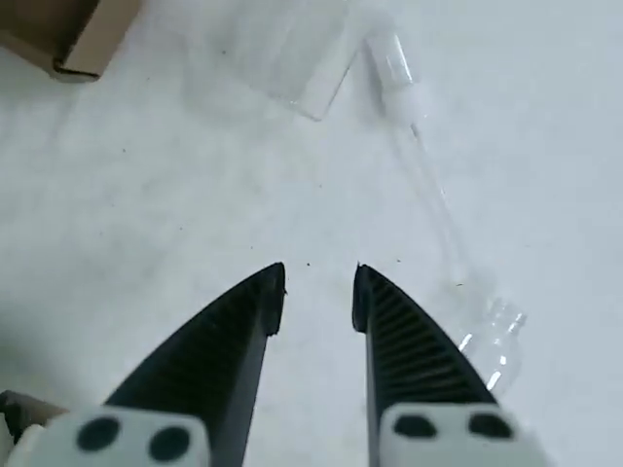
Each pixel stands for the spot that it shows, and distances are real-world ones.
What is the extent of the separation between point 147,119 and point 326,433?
0.20 meters

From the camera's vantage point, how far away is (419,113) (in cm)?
23.0

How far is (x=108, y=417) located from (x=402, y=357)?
0.06 meters

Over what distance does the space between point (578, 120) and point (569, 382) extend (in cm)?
16.5

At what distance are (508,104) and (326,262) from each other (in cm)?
13.1

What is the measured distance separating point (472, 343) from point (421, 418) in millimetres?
204

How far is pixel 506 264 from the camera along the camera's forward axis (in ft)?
0.85

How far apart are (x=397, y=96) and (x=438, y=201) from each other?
6.1 cm

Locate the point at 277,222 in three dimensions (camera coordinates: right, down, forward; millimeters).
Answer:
(-22, -6, 228)

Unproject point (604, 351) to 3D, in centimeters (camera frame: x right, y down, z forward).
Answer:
(18.5, 7.7, 28.5)

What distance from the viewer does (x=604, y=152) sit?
25.5cm

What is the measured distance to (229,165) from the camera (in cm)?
21.8

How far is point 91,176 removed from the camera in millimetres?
209

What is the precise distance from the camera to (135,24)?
0.657 ft

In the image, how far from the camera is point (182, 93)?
0.21 m

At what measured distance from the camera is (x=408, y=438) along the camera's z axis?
0.07 meters

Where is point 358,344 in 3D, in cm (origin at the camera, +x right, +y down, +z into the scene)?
(2.3, 6.4, 25.2)

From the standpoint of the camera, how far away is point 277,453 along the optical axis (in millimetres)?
259
